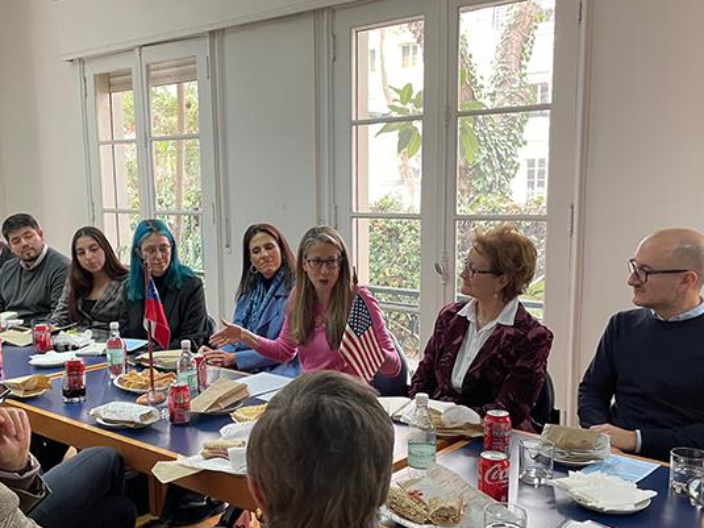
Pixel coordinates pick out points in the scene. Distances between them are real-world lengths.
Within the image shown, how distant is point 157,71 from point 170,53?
214mm

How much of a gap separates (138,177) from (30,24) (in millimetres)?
1684

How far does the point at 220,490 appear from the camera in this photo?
1855mm

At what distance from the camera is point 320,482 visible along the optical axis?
3.33ft

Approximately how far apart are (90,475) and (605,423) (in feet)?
5.24

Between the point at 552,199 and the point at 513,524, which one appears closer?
the point at 513,524

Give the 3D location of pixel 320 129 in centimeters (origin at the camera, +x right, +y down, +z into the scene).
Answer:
(-18, -75, 430)

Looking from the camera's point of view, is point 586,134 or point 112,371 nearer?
point 112,371

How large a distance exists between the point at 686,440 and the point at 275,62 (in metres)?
3.14

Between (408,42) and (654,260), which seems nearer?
(654,260)

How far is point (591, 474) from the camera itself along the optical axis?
1746 millimetres

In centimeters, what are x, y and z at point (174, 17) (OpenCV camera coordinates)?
(-113, -156, 482)

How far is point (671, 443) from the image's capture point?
2.18m

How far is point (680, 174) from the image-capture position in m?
3.20

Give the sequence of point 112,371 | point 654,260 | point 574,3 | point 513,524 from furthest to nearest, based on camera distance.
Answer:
1. point 574,3
2. point 112,371
3. point 654,260
4. point 513,524

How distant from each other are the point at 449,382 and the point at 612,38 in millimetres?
1711

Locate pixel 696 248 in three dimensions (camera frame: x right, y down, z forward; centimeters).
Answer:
(100, -4, 230)

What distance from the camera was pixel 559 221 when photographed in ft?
11.4

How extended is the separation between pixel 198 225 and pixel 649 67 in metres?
2.92

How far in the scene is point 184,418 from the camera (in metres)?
2.23

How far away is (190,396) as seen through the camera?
7.58 feet

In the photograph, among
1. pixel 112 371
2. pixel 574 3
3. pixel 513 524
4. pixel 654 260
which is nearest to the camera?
pixel 513 524

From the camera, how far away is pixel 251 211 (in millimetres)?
4694
